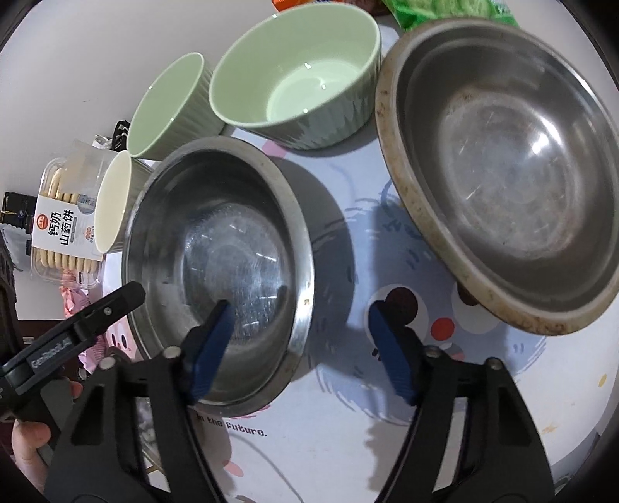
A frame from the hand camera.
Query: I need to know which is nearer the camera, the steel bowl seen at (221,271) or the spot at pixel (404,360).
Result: the spot at pixel (404,360)
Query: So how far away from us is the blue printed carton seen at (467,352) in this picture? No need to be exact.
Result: blue printed carton not visible
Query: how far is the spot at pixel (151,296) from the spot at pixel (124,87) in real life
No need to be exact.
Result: 90 centimetres
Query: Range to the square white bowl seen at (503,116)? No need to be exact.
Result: not visible
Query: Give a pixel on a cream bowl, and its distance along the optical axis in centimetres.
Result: (112,201), 23 centimetres
